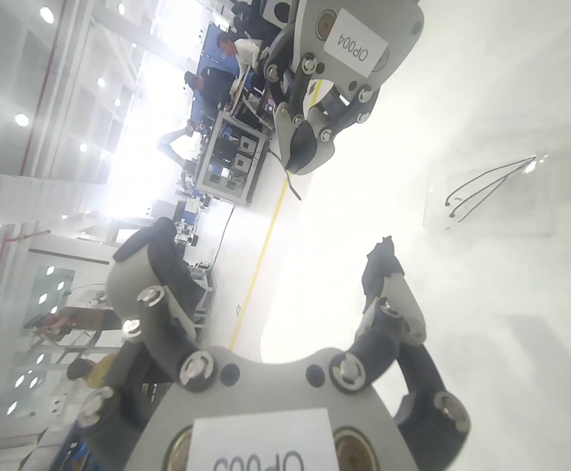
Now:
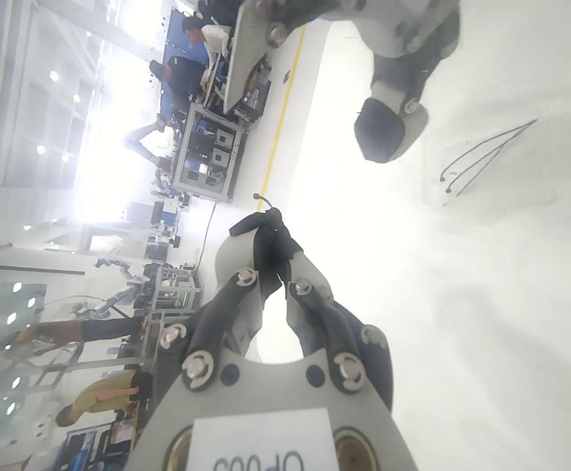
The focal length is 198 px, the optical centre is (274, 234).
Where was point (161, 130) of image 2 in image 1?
[190, 135]
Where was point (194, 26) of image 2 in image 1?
[228, 38]
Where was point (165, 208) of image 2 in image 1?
[186, 208]
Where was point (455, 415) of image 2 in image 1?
hidden
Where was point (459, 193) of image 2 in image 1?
[462, 219]
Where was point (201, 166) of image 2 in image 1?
[224, 170]
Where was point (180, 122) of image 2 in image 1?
[208, 128]
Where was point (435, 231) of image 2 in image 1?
[437, 253]
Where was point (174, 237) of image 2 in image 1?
[192, 236]
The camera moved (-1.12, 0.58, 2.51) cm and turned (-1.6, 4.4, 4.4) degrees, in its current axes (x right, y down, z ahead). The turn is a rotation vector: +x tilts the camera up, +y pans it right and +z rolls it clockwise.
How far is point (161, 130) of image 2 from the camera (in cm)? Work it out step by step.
In image 1: (190, 135)
Lens distortion: small
Corrected for the turn = (190, 135) rotated by (1.6, -4.4, -4.4) degrees = (162, 132)
Shift in y = 132 - 130 = 2 px, too small to triangulate
Depth by eye ≈ 319.0 cm
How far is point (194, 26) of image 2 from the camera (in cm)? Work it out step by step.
In image 1: (228, 38)
Lens distortion: small
Corrected for the turn = (228, 38) rotated by (1.6, -4.4, -4.4) degrees = (194, 27)
Shift in y = 27 - 26 = 1 px, too small to triangulate
Depth by eye ≈ 258.7 cm
